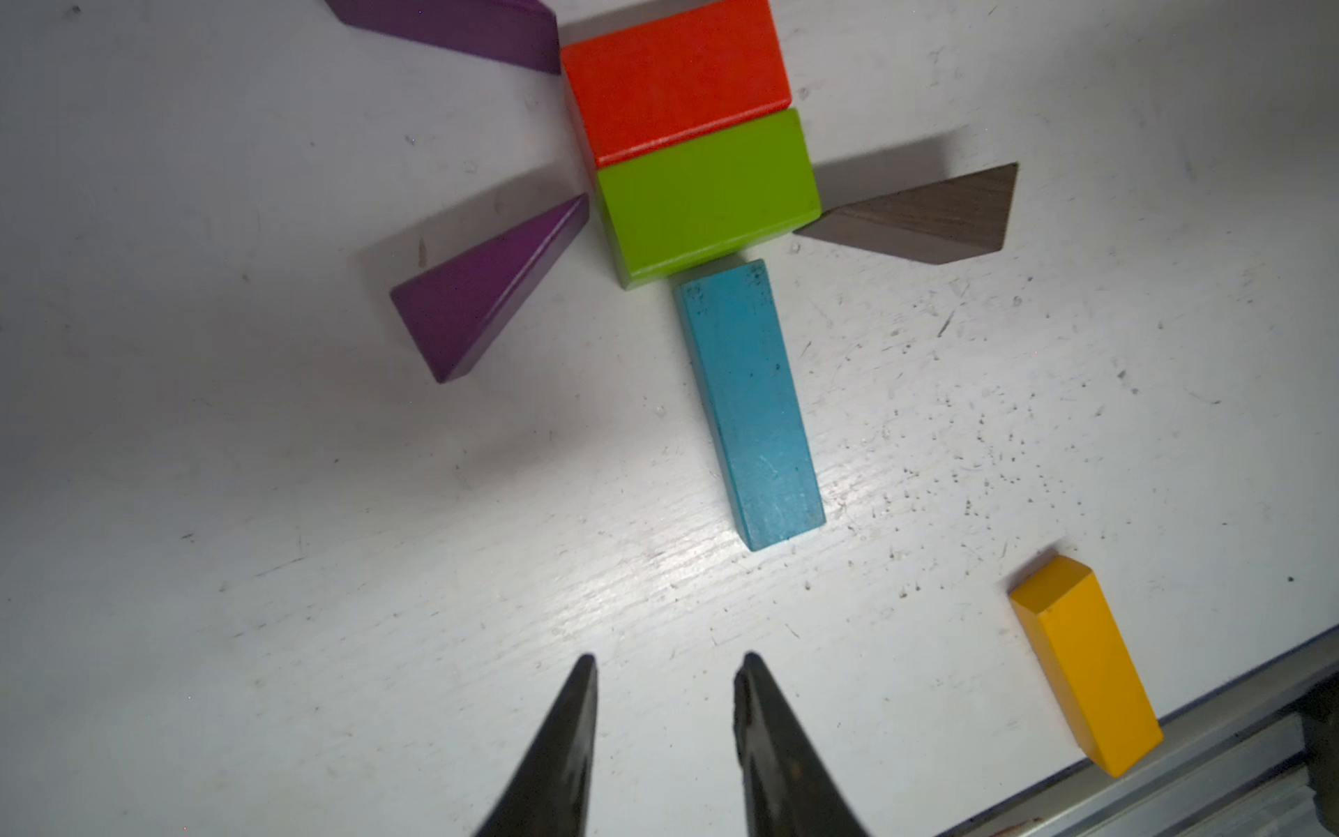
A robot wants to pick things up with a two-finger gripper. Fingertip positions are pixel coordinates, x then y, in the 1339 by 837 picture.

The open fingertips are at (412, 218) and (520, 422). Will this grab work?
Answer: Yes

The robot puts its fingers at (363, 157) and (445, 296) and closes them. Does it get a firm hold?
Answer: No

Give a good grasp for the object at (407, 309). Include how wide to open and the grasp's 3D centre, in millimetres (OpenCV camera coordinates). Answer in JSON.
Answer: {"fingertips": [[482, 219], [550, 352]], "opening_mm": 42, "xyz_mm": [-47, -36, 149]}

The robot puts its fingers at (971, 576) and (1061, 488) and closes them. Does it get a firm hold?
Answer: No

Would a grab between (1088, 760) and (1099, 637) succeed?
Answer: No

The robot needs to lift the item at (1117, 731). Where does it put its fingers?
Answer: [[1029, 698], [1121, 625]]

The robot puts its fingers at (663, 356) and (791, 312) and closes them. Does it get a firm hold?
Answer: Yes

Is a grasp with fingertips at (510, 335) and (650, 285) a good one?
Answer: No

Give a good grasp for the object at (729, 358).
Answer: [[676, 431], [812, 384]]

